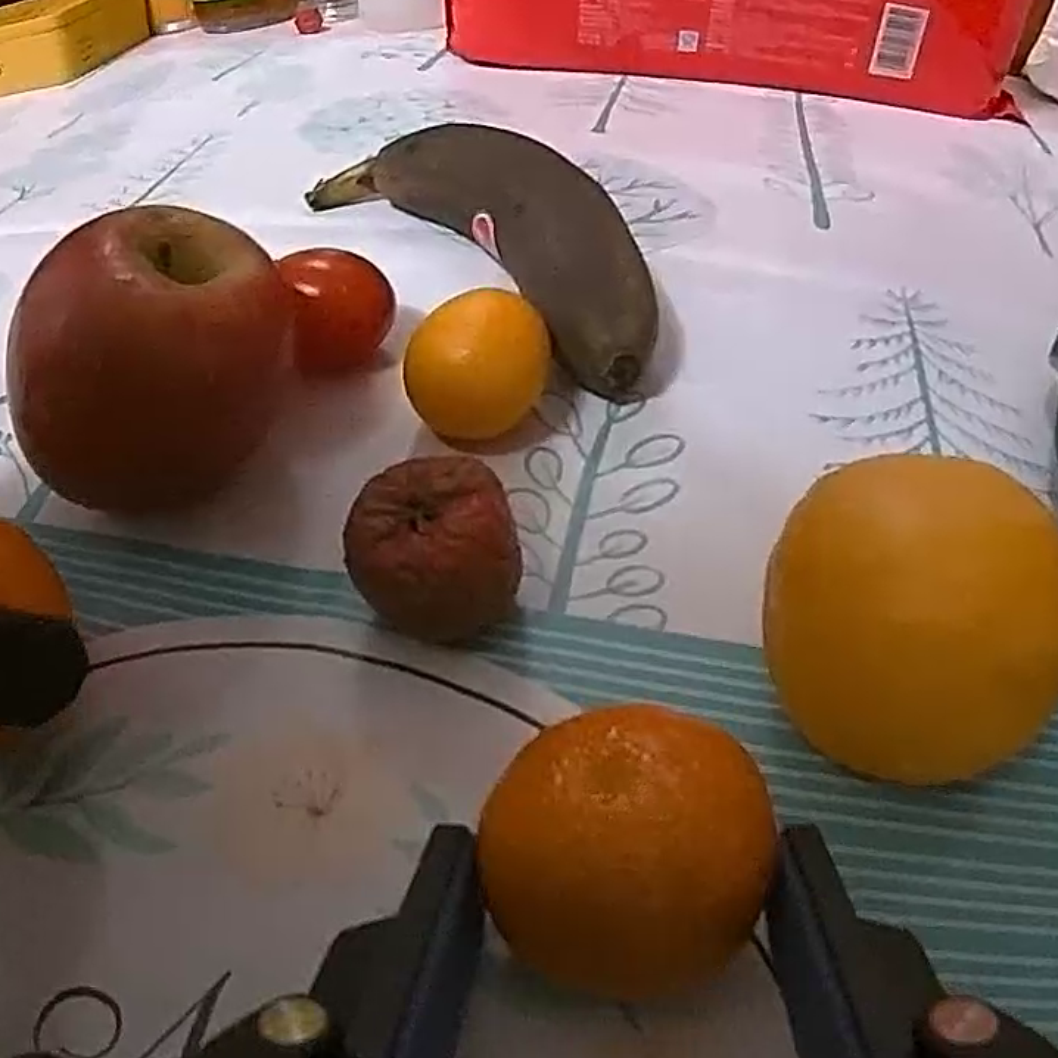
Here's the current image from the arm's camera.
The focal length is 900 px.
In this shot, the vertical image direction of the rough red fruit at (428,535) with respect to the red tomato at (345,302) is down.
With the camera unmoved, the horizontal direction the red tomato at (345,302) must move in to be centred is right.
